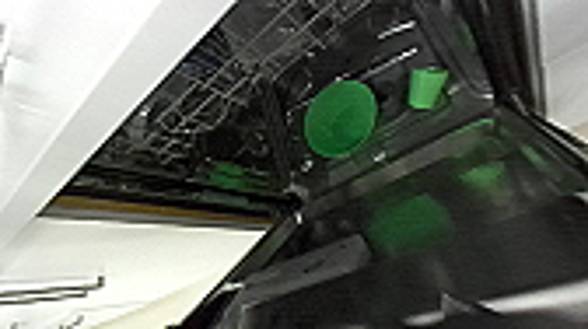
> Camera-wise, the lime green bowl at (341, 120) or the small green cup at (428, 78), which is closer?
(A) the lime green bowl (B) the small green cup
B
> Would a ruler show the lime green bowl at (341, 120) as wider than 8 cm?
(A) Yes (B) No
A
> Next, the distance between the small green cup at (428, 78) and the lime green bowl at (341, 120).
(A) 20.2 cm (B) 5.5 cm (C) 10.6 cm
A
